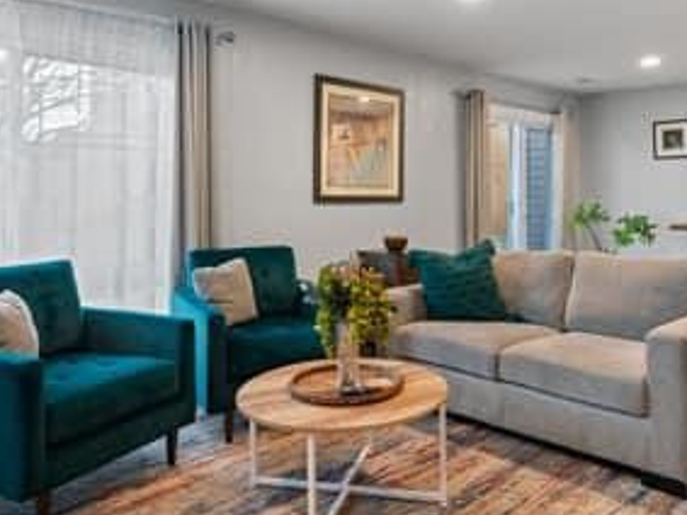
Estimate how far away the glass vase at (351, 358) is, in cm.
242.0
